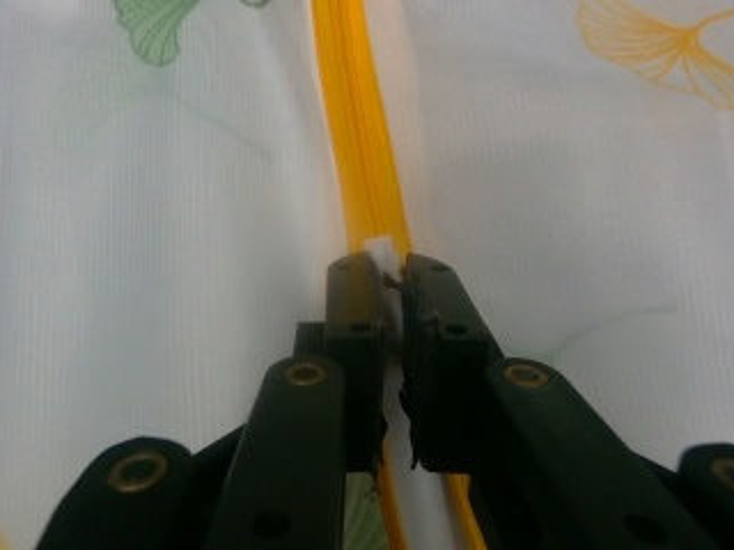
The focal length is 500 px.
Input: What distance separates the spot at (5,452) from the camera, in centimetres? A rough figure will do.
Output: 10 cm
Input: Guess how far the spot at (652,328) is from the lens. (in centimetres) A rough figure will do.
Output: 11 cm
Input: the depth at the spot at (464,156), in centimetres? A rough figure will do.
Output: 12 cm
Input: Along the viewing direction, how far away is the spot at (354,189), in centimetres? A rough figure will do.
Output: 11 cm
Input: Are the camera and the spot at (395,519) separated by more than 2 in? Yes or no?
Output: yes
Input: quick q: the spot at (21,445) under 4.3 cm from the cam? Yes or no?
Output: no
